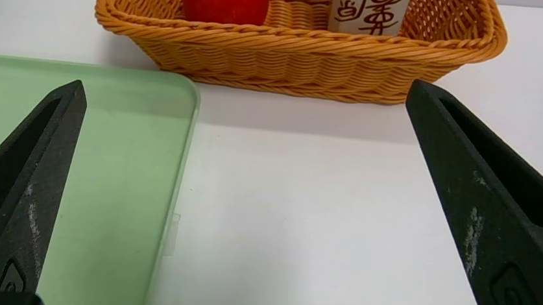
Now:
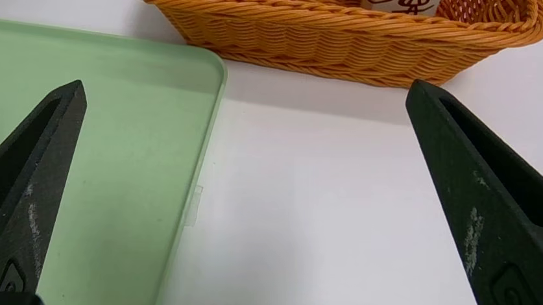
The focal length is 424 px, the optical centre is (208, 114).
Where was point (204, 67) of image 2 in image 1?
[177, 91]
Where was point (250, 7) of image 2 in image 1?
[218, 34]
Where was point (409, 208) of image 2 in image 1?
[384, 224]
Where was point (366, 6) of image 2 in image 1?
[333, 24]
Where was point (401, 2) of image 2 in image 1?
[366, 20]
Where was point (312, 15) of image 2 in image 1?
[279, 40]
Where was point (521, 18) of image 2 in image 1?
[479, 34]
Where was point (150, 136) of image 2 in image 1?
[126, 165]
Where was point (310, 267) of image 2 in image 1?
[289, 290]
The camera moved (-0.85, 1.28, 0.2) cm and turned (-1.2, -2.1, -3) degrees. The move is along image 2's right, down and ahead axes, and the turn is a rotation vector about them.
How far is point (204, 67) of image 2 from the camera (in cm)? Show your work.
Match in image 1: (177, 91)
Lens distortion: small
Corrected for the turn = (177, 91) rotated by (1.2, 2.1, 3) degrees = (194, 81)
Shift in y = 81 - 67 = 14 px
Pixels from centre = 81 - 114 = -33 px
Depth = (focal length * move down - pixels from centre * move ahead) / shift = (424 * 1.28 - (-33) * 0.2) / 14 = (542.72 - (-6.6)) / 14 = 549.32 / 14 = 39.2 cm
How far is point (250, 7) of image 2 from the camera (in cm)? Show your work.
Match in image 1: (218, 34)
Lens distortion: small
Corrected for the turn = (218, 34) rotated by (1.2, 2.1, 3) degrees = (238, 26)
Shift in y = 26 - 7 = 19 px
Pixels from centre = 26 - 114 = -88 px
Depth = (focal length * move down - pixels from centre * move ahead) / shift = (424 * 1.28 - (-88) * 0.2) / 19 = (542.72 - (-17.6)) / 19 = 560.32 / 19 = 29.5 cm
